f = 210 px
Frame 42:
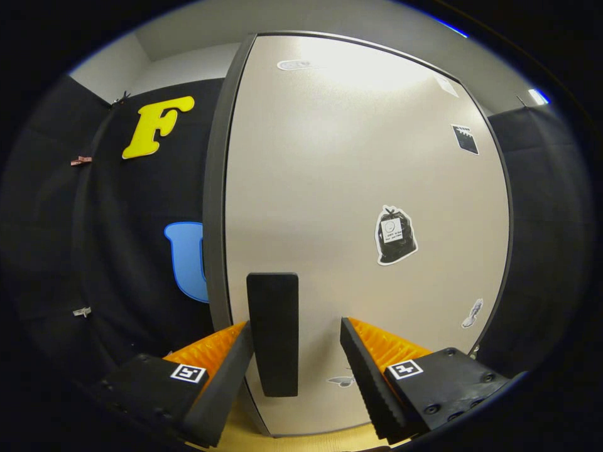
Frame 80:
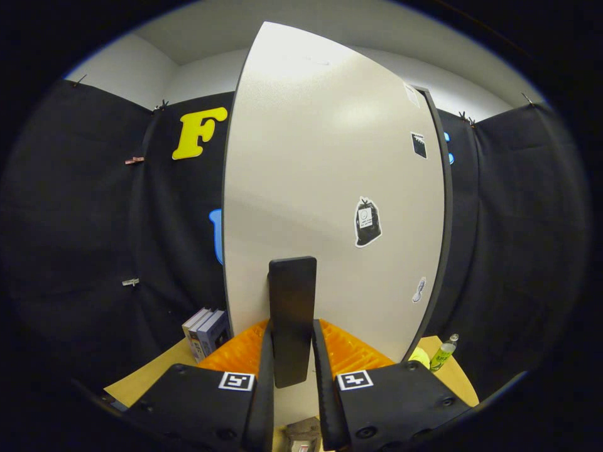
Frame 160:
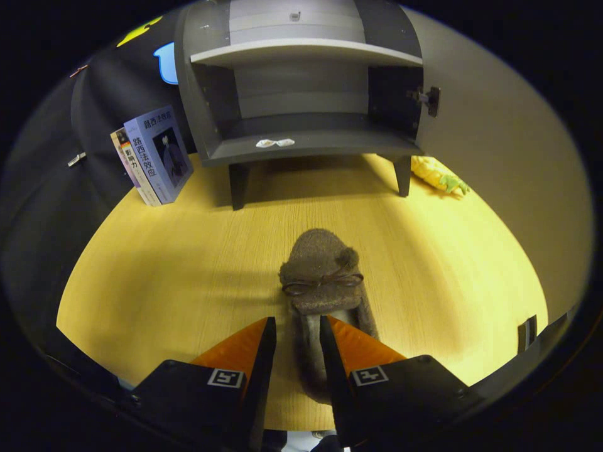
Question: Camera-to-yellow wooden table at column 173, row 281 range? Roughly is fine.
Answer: Depth: 252 mm.

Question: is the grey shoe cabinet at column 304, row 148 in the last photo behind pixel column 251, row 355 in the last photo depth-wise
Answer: Yes

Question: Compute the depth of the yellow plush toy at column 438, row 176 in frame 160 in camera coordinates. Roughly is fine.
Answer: 350 mm.

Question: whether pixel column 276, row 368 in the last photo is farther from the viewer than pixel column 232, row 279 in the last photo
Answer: No

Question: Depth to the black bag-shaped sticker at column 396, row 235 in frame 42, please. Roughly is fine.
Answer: The black bag-shaped sticker at column 396, row 235 in frame 42 sits about 149 mm away.

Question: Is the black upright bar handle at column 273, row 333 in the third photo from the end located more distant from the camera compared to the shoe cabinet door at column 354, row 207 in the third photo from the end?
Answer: No

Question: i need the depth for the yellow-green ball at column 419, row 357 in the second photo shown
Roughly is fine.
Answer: I'd estimate 441 mm.

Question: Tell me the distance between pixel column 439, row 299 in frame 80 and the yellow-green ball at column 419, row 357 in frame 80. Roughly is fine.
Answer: I'd say 539 mm.

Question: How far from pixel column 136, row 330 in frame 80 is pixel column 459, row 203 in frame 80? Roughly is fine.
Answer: Roughly 1786 mm in a straight line.

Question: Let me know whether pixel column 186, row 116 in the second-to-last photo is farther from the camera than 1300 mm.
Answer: No

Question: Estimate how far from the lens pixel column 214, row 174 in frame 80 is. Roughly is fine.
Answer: Close to 760 mm.

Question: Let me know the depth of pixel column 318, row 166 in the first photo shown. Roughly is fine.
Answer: About 139 mm.

